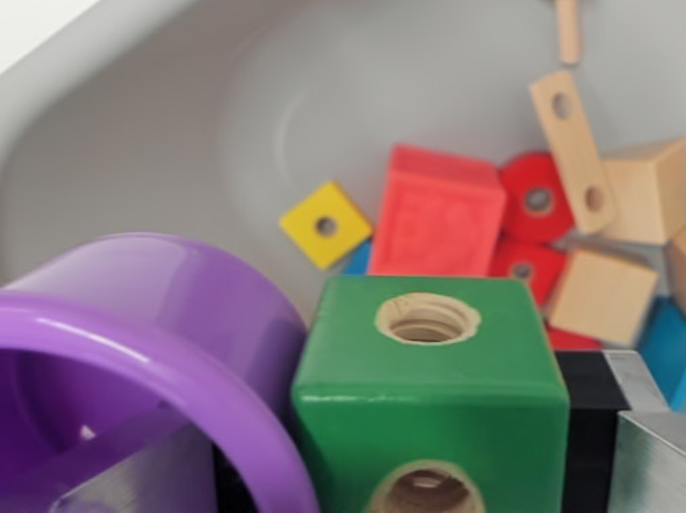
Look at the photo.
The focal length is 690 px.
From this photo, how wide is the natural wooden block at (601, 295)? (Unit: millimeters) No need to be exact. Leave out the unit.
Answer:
47
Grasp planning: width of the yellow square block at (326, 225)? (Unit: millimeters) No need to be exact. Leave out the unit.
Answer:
37
